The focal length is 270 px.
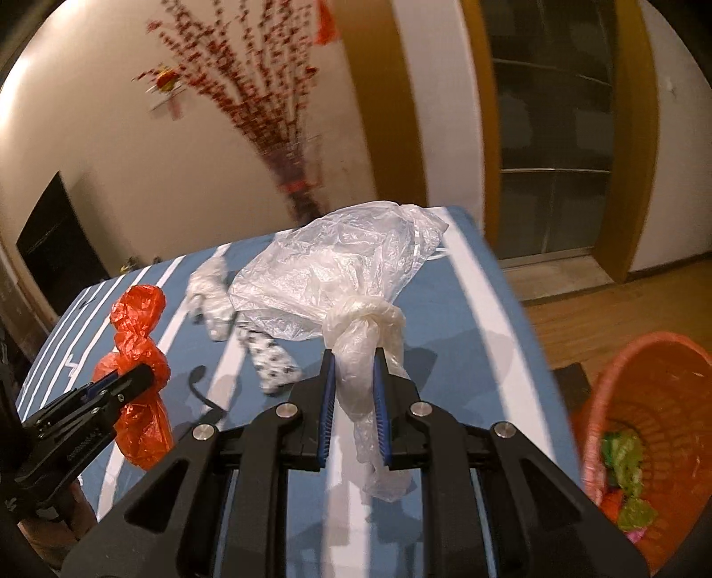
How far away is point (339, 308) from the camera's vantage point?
0.13 m

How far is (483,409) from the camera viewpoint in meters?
0.17

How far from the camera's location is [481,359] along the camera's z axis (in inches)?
8.16

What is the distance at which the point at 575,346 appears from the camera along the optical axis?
2.917 feet

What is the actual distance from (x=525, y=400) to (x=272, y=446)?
19.1 centimetres

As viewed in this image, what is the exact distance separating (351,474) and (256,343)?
0.15 m

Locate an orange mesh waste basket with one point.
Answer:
(645, 383)

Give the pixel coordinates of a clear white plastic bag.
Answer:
(338, 280)

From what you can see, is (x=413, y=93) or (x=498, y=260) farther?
(x=498, y=260)

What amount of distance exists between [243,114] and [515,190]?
3.812 ft

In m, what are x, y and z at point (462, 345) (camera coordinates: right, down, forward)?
(0.093, 0.048, 0.222)

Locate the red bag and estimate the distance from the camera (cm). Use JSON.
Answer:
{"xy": [138, 338], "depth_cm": 16.1}

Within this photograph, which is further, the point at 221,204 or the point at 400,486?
the point at 221,204

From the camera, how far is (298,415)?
7.4 centimetres

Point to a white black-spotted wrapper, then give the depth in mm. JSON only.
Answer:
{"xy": [267, 360], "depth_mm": 234}

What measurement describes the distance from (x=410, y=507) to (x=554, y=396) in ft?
0.45

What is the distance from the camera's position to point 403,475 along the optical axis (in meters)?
0.13

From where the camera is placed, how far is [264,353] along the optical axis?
0.24 metres

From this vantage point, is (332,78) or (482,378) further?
(332,78)

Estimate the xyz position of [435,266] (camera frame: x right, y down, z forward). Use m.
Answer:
(0.094, -0.026, 0.309)

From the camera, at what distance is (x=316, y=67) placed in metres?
0.56
